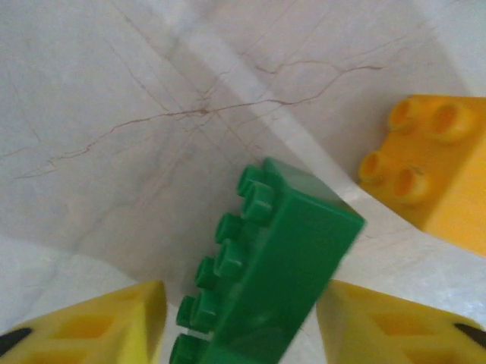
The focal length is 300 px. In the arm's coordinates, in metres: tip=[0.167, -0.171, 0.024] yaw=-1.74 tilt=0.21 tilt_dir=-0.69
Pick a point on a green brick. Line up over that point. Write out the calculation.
Green brick: pixel (266, 281)
Where the gripper would land: (241, 295)
Gap right in the image ≈ 0.004 m
Gap up in the image ≈ 0.020 m
Image right, in the arm's axes = (cos(yaw), sin(yaw)) = (cos(-1.74), sin(-1.74)) = (-0.168, -0.986)
Image up, in the arm's axes = (-sin(yaw), cos(yaw)) = (0.986, -0.168)
Move = gap right × image right + gap up × image up = 0.004 × (-0.168, -0.986) + 0.020 × (0.986, -0.168) = (0.019, -0.007) m
Goal = tip + move = (0.167, -0.171) + (0.019, -0.007) = (0.186, -0.178) m
Length of the move = √(0.019² + (-0.007)²) = 0.02025 m
Already lined up (within 0.02 m)? 0.02025 ≥ 0.02, so no
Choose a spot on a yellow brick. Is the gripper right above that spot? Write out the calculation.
Yellow brick: pixel (437, 171)
Where the gripper would land: (241, 295)
Gap right in the image ≈ 0.043 m
Gap up in the image ≈ 0.043 m
Image right, in the arm's axes = (cos(yaw), sin(yaw)) = (cos(-1.74), sin(-1.74)) = (-0.168, -0.986)
Image up, in the arm's axes = (-sin(yaw), cos(yaw)) = (0.986, -0.168)
Move = gap right × image right + gap up × image up = 0.043 × (-0.168, -0.986) + 0.043 × (0.986, -0.168) = (0.035, -0.050) m
Goal = tip + move = (0.167, -0.171) + (0.035, -0.050) = (0.202, -0.221) m
Length of the move = √(0.035² + (-0.050)²) = 0.061 m
Lined up (within 0.02 m)? 0.061 ≥ 0.02, so no
